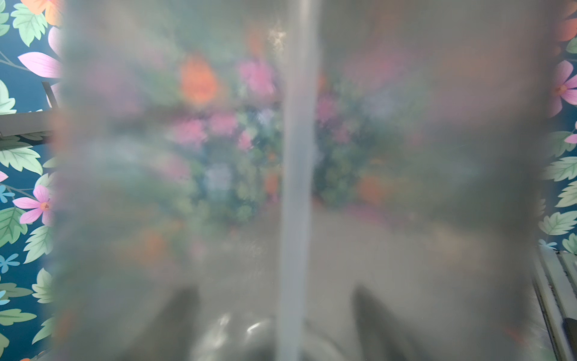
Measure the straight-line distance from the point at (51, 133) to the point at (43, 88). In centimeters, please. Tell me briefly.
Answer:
The point at (51, 133) and the point at (43, 88) are 8.3 cm apart.
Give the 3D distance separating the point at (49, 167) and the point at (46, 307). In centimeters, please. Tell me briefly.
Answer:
Measured point to point, the point at (49, 167) and the point at (46, 307) are 29.1 cm apart.
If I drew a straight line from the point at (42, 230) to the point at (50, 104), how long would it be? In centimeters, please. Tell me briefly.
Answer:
From the point at (42, 230) to the point at (50, 104) it is 25.8 cm.
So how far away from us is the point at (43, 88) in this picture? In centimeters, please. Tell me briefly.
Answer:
From where the picture was taken, the point at (43, 88) is about 40.0 cm away.
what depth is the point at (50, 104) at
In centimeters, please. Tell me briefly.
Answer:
Relative to the camera, the point at (50, 104) sits at a depth of 40.9 cm.
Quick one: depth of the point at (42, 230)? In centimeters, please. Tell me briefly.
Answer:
Relative to the camera, the point at (42, 230) sits at a depth of 44.4 cm.
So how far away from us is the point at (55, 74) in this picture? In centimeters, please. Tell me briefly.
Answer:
The camera is separated from the point at (55, 74) by 40.1 cm.
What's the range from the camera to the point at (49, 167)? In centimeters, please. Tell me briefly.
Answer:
Relative to the camera, the point at (49, 167) sits at a depth of 43.9 cm.
